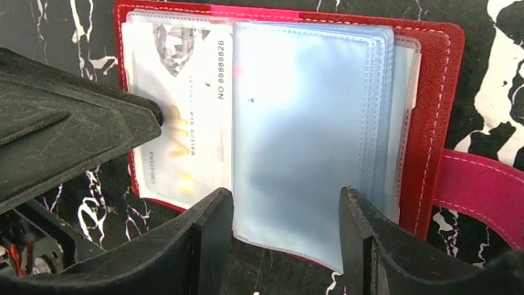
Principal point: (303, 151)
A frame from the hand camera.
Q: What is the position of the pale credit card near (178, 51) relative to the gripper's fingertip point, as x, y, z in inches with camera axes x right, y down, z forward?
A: [-1.8, -2.4, 0.8]
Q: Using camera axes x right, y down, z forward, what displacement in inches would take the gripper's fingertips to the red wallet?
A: [2.4, -0.3, -0.6]
